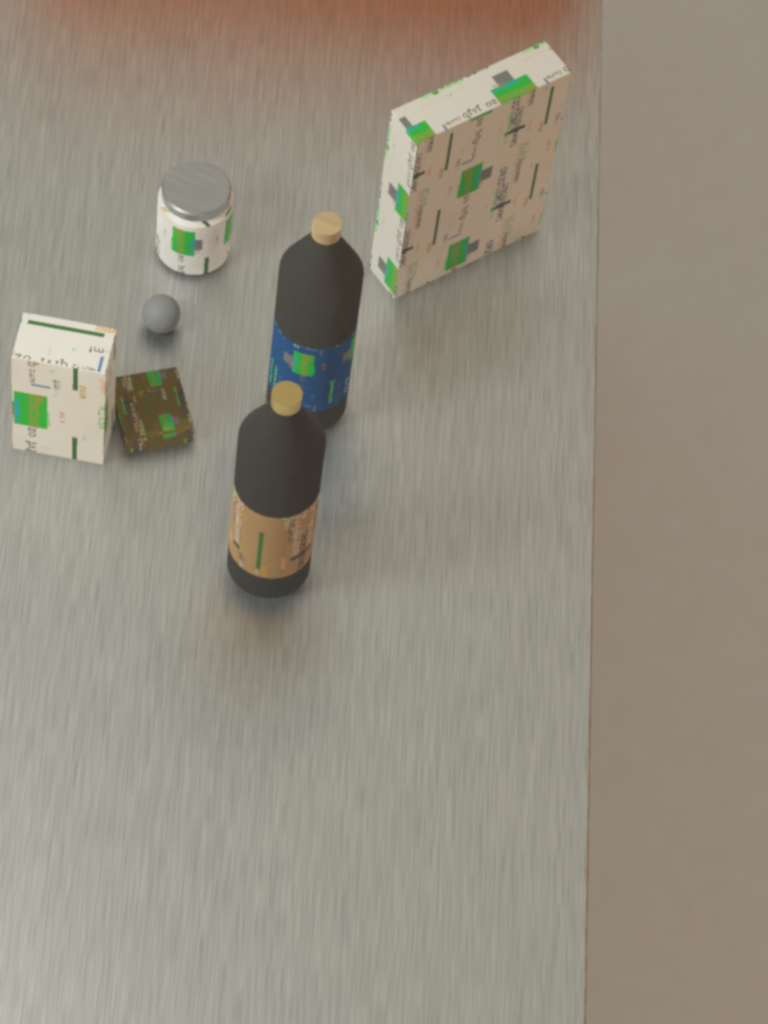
the spot at pixel (527,481) camera range:
3.46 m
the ball at pixel (161,313) camera depth:
3.49 m
the jar at pixel (194,217) range from camera:
3.48 m
the box at pixel (468,168) depth from viewpoint:
3.44 m
